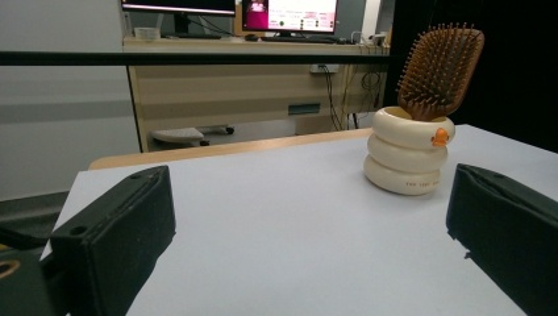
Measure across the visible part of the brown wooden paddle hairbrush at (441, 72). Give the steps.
Real size ~ 8.4 cm
Edge pixels: (407, 59), (467, 82)
Apparent size = sqrt((467 - 407)**2 + (82 - 59)**2) = 64 px
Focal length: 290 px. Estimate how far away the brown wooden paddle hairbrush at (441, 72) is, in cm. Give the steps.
Distance = focal length * real size / apparent size = 290 * 8.4 / 64 = 38.1 cm
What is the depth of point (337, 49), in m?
1.53
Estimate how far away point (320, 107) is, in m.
1.72
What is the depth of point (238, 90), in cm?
149.9
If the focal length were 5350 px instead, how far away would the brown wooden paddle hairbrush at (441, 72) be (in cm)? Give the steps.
Distance = focal length * real size / apparent size = 5350 * 8.4 / 64 = 702.2 cm
